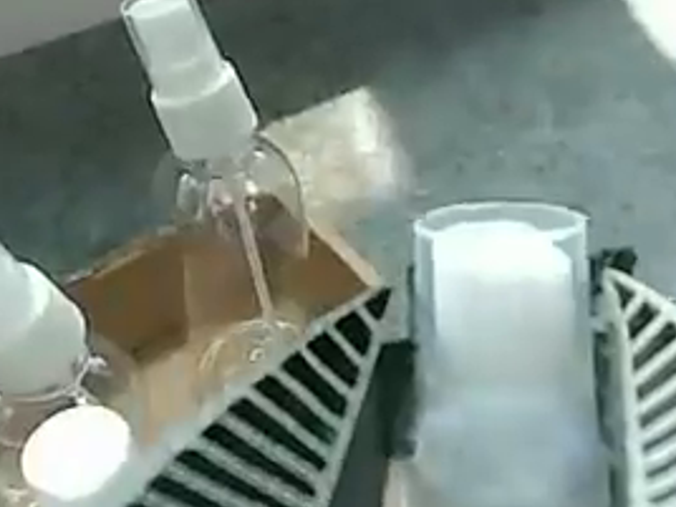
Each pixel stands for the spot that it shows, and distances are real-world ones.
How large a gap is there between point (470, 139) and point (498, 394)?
0.329 meters

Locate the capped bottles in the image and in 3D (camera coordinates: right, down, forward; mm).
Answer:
[195, 127], at (-35, -31, 285)

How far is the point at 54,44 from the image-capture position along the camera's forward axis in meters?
0.497

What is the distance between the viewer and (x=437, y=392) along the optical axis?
0.415ft

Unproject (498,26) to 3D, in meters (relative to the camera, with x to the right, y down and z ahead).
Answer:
(0.071, -0.101, 0.496)

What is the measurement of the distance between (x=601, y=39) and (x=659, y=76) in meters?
0.034

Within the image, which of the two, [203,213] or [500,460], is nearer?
[500,460]

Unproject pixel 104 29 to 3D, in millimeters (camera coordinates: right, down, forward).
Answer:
(-101, -98, 503)

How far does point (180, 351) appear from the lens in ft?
1.250

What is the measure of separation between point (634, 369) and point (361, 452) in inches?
1.12

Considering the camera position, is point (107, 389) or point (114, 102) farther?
point (114, 102)

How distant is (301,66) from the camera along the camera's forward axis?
48.1 cm

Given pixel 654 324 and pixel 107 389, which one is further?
pixel 107 389

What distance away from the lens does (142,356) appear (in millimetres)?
380

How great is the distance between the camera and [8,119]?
0.464 meters

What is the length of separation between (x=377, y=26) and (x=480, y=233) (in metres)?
0.384

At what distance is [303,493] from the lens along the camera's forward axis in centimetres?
10.3

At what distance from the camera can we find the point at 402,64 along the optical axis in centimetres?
48.0
